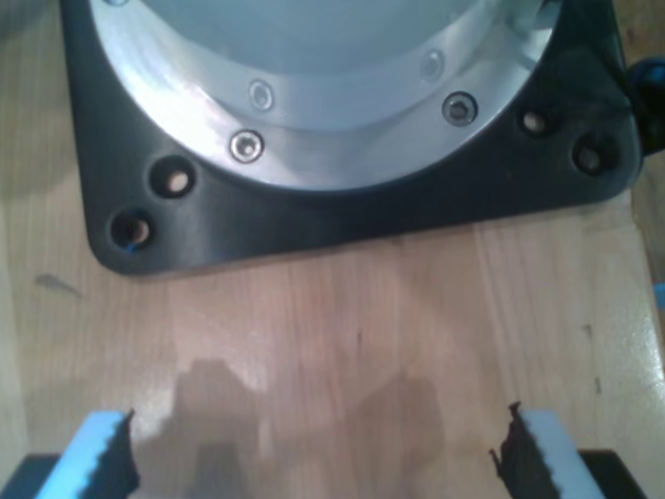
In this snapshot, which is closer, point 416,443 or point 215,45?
point 215,45

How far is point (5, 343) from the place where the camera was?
0.18 m

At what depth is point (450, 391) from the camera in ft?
0.55

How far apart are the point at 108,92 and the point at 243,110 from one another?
60mm

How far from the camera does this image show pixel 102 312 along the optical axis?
17.6cm

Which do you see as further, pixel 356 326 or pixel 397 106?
pixel 356 326

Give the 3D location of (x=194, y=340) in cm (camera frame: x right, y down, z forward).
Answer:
(-3.7, 2.4, 17.4)

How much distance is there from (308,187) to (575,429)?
0.303 ft

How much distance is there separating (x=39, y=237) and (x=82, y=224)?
0.01m

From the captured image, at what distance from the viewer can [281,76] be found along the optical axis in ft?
0.34

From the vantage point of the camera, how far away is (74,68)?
0.579 ft

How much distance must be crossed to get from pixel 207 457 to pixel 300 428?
0.084ft

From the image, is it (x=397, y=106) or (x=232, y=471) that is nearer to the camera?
(x=397, y=106)

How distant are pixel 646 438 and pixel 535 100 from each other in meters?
0.09

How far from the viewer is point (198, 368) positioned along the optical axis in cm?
17.3

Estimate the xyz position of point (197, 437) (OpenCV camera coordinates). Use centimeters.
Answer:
(-3.6, 5.0, 17.1)

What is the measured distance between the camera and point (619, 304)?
6.64 inches

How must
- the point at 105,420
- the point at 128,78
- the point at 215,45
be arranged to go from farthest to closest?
the point at 128,78
the point at 105,420
the point at 215,45

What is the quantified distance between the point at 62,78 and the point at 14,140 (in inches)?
0.87

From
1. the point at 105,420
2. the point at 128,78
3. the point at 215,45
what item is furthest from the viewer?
the point at 128,78

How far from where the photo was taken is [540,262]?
0.17 meters

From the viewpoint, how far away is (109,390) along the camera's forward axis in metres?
0.17

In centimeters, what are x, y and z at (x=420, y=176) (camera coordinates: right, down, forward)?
(2.1, -1.8, 15.6)
